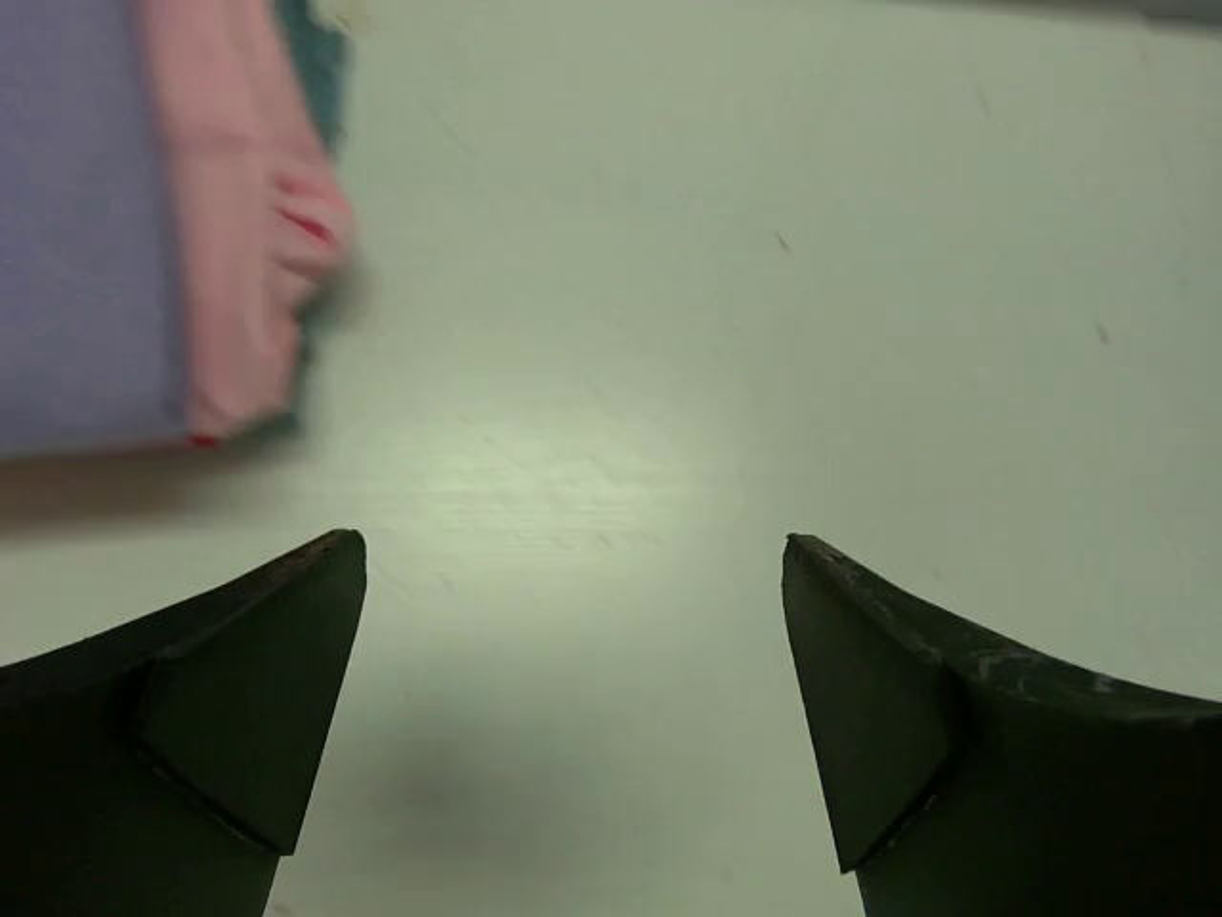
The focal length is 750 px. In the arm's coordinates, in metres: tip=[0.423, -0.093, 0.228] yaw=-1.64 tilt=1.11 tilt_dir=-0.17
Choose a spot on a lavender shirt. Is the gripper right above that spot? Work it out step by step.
Lavender shirt: pixel (77, 211)
Spot straight below the gripper: (497, 597)
Error right in the image ≈ -0.149 m
Error up in the image ≈ 0.119 m
Image right, in the arm's axes = (cos(yaw), sin(yaw)) = (cos(-1.64), sin(-1.64)) = (-0.069, -0.998)
Image up, in the arm's axes = (-sin(yaw), cos(yaw)) = (0.998, -0.069)
Move = error right × image right + error up × image up = -0.149 × (-0.069, -0.998) + 0.119 × (0.998, -0.069) = (0.129, 0.140) m
Goal = tip + move = (0.423, -0.093) + (0.129, 0.140) = (0.552, 0.047) m
Distance to move = √(0.129² + 0.140²) = 0.190 m
Lined up (within 0.02 m)? 0.190 ≥ 0.02, so no
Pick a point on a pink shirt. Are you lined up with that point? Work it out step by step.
Pink shirt: pixel (230, 191)
Spot straight below the gripper: (497, 597)
Error right in the image ≈ -0.104 m
Error up in the image ≈ 0.133 m
Image right, in the arm's axes = (cos(yaw), sin(yaw)) = (cos(-1.64), sin(-1.64)) = (-0.069, -0.998)
Image up, in the arm's axes = (-sin(yaw), cos(yaw)) = (0.998, -0.069)
Move = error right × image right + error up × image up = -0.104 × (-0.069, -0.998) + 0.133 × (0.998, -0.069) = (0.140, 0.095) m
Goal = tip + move = (0.423, -0.093) + (0.140, 0.095) = (0.563, 0.002) m
Distance to move = √(0.140² + 0.095²) = 0.169 m
Lined up (within 0.02 m)? 0.169 ≥ 0.02, so no
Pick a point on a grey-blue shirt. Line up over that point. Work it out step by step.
Grey-blue shirt: pixel (316, 67)
Spot straight below the gripper: (497, 597)
Error right in the image ≈ -0.099 m
Error up in the image ≈ 0.257 m
Image right, in the arm's axes = (cos(yaw), sin(yaw)) = (cos(-1.64), sin(-1.64)) = (-0.069, -0.998)
Image up, in the arm's axes = (-sin(yaw), cos(yaw)) = (0.998, -0.069)
Move = error right × image right + error up × image up = -0.099 × (-0.069, -0.998) + 0.257 × (0.998, -0.069) = (0.263, 0.081) m
Goal = tip + move = (0.423, -0.093) + (0.263, 0.081) = (0.686, -0.012) m
Distance to move = √(0.263² + 0.081²) = 0.275 m
Already lined up (within 0.02 m)? 0.275 ≥ 0.02, so no
